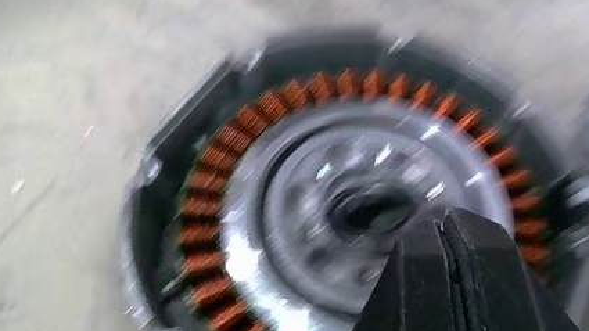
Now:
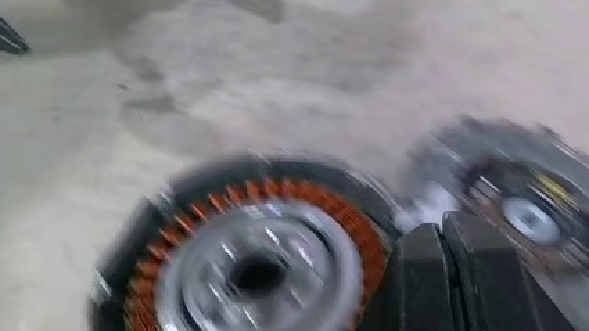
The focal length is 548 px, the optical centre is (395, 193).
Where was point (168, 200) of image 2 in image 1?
[255, 64]
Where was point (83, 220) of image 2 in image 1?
[119, 56]
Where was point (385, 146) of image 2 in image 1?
[527, 71]
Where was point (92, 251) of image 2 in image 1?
[123, 101]
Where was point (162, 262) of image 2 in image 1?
[238, 155]
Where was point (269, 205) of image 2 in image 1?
[398, 115]
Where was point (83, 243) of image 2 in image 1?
[115, 87]
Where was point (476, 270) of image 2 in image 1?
on the gripper
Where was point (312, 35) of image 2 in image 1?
out of view
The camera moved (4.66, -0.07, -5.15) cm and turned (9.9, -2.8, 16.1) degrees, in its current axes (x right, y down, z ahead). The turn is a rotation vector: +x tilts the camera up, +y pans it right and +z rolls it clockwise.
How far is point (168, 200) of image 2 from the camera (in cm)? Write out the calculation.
Match in image 1: (255, 64)
Lens distortion: small
Corrected for the turn = (255, 64) rotated by (-9.9, 2.8, -16.1) degrees = (269, 199)
Parallax in x = 269 − 168 = 101 px
Pixels from centre = 269 − 395 = -126 px
Depth = (focal length × move right − pixels from centre × move ahead) ÷ parallax = (548 × 4.66 − (-126) × (-5.15)) ÷ 101 = (2553.68 − 648.9) ÷ 101 = 1904.78 ÷ 101 = 18.9 cm
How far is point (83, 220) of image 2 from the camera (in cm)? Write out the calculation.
Match in image 1: (119, 56)
Lens distortion: small
Corrected for the turn = (119, 56) rotated by (-9.9, 2.8, -16.1) degrees = (143, 228)
Parallax in x = 143 − 83 = 60 px
Pixels from centre = 143 − 395 = -252 px
Depth = (focal length × move right − pixels from centre × move ahead) ÷ parallax = (548 × 4.66 − (-252) × (-5.15)) ÷ 60 = (2553.68 − 1297.8) ÷ 60 = 1255.88 ÷ 60 = 20.9 cm
